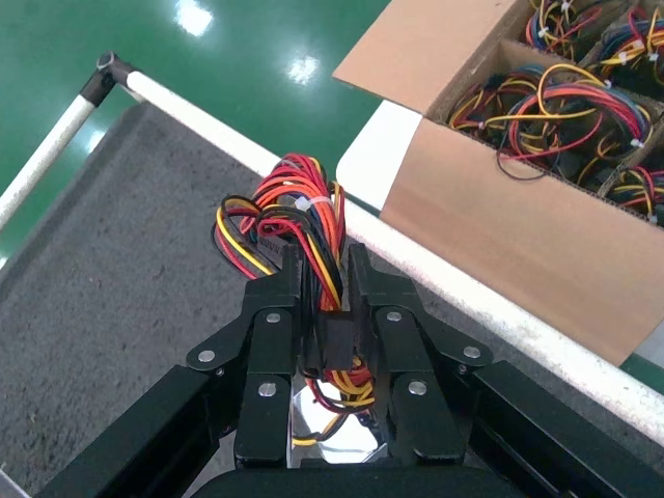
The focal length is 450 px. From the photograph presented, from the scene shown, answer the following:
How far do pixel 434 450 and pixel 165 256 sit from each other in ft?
1.827

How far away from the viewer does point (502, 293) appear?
1.392ft

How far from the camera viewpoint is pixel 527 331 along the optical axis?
13.81 inches

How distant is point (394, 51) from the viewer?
0.487 metres

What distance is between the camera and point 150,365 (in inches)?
21.22

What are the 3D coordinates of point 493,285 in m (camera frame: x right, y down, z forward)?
(0.148, 0.034, 0.429)

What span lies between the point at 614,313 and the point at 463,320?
0.113 metres

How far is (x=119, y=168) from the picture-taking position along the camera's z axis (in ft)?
2.165

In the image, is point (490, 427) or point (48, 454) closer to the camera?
point (490, 427)

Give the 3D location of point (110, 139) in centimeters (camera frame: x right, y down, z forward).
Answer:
(-34.8, -17.3, 68.3)

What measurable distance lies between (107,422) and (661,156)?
2.098ft

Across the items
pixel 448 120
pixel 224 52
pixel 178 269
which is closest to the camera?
pixel 448 120

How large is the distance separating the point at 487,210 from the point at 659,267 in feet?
0.429

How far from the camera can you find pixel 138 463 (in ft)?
0.260

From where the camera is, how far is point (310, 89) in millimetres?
1587

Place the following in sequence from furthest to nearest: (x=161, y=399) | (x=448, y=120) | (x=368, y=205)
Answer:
1. (x=368, y=205)
2. (x=448, y=120)
3. (x=161, y=399)

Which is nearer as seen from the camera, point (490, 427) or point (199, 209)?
point (490, 427)

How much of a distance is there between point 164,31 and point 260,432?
2.063m

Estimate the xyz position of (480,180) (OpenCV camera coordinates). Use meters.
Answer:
(0.131, -0.061, 0.413)

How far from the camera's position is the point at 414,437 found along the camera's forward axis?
0.085 metres

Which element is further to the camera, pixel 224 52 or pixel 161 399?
pixel 224 52

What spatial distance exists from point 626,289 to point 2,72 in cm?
266.0

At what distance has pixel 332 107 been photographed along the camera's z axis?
1.559 metres
